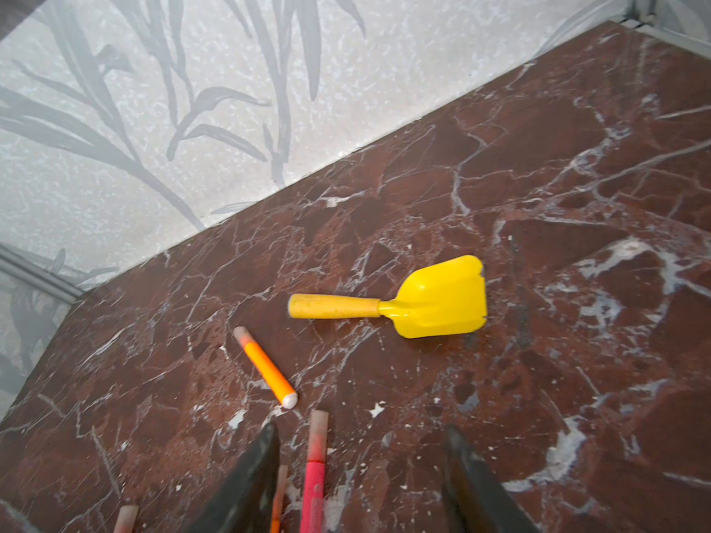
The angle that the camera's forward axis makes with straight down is 46°.
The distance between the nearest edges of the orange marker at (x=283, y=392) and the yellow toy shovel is 4.9 centimetres.
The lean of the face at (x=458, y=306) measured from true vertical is 76°.
